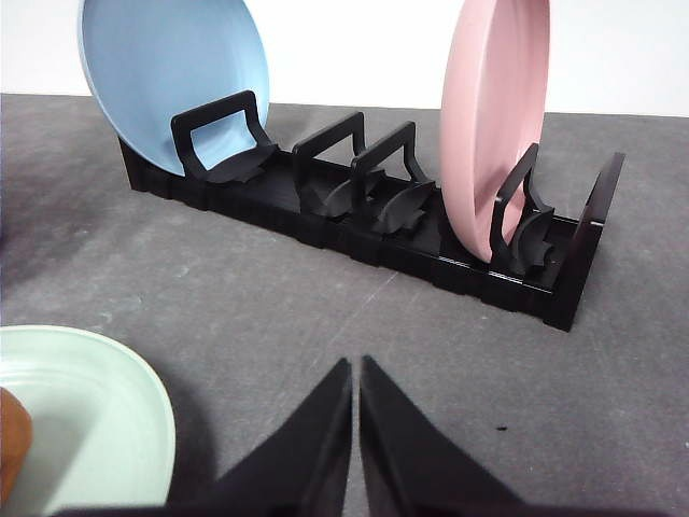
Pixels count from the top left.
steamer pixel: no steamer in view
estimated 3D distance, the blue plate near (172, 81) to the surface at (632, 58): 568 millimetres
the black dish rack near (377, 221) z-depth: 371 millimetres
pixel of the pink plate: (490, 119)
